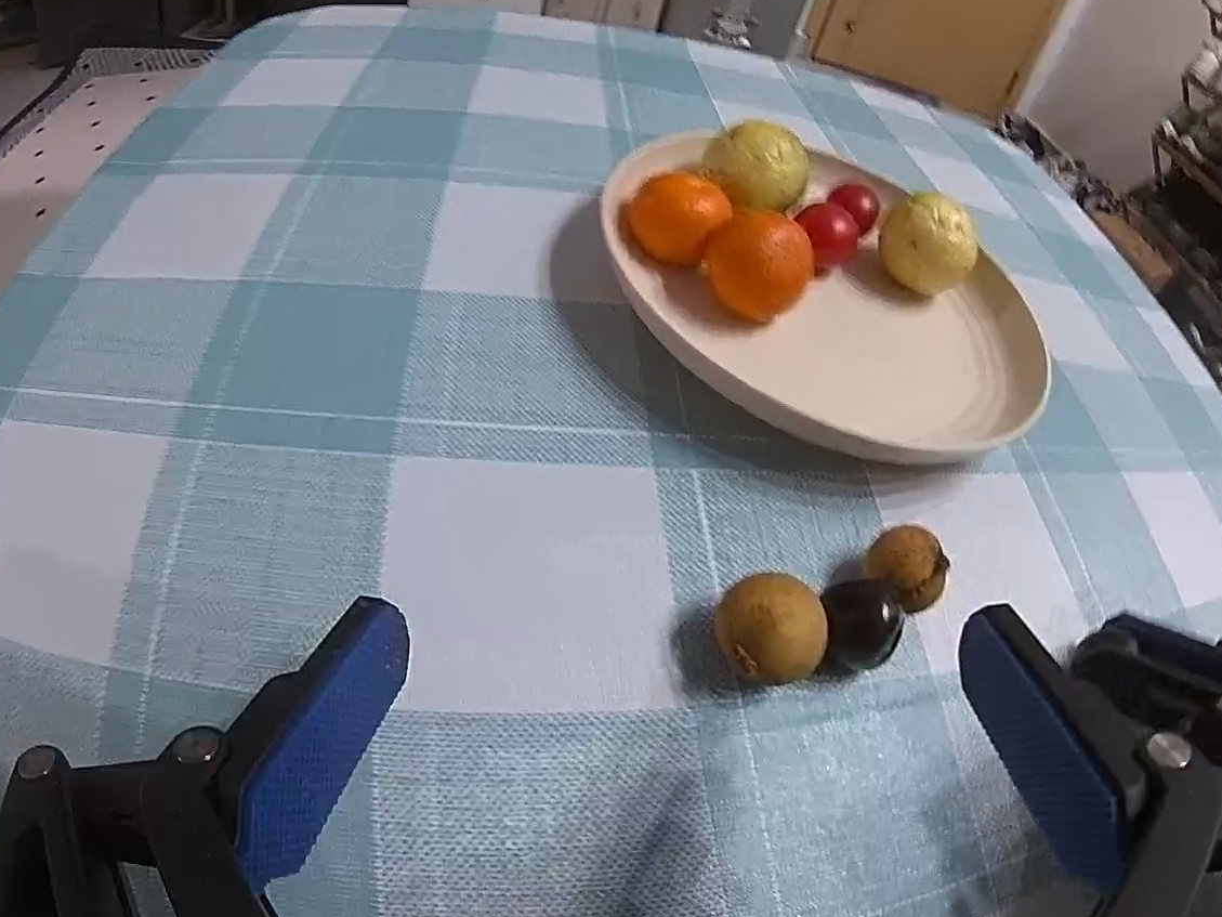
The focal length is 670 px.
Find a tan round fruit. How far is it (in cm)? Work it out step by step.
Pixel: (770, 625)
Endpoints: (714, 628), (827, 628)
Size in pixels = 827 − 714 = 113 px
Actual size ≈ 2.8 cm
Depth = focal length × actual size ÷ size in pixels = 670 × 2.8 ÷ 113 = 16.6 cm
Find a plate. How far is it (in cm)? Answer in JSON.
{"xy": [878, 371], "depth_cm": 26.1}
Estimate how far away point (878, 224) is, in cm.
33.3
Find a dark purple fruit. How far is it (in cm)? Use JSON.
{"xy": [866, 620], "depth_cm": 16.4}
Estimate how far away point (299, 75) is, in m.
0.32
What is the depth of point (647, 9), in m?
1.52
